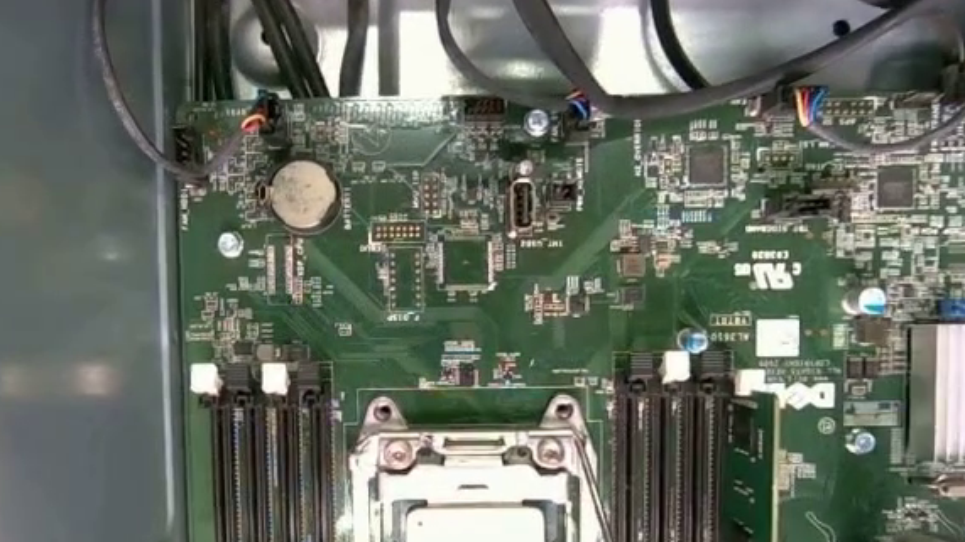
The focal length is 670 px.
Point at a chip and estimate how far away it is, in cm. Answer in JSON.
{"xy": [896, 183], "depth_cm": 20.2}
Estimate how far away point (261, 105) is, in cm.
18.6
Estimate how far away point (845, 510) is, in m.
0.209
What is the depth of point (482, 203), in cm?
20.5
